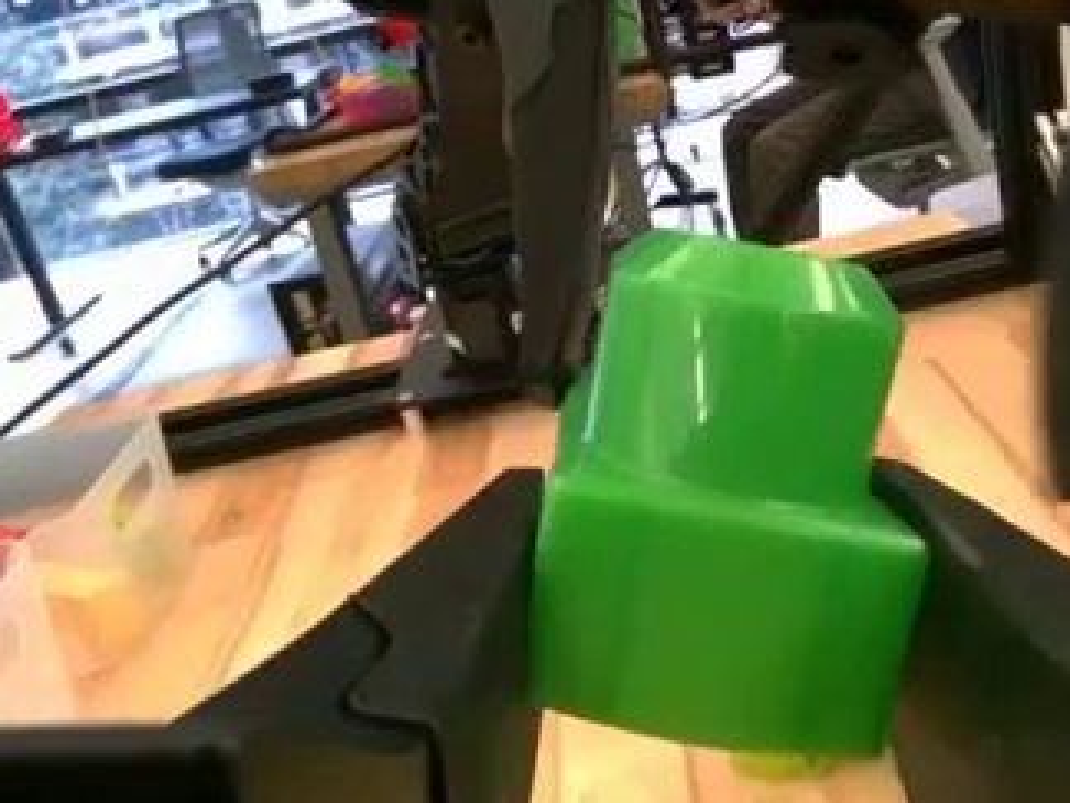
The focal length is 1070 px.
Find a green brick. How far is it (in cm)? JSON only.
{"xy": [731, 497], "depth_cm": 8.7}
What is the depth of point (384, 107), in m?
2.151
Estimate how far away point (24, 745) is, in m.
0.035
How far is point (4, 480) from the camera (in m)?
0.623
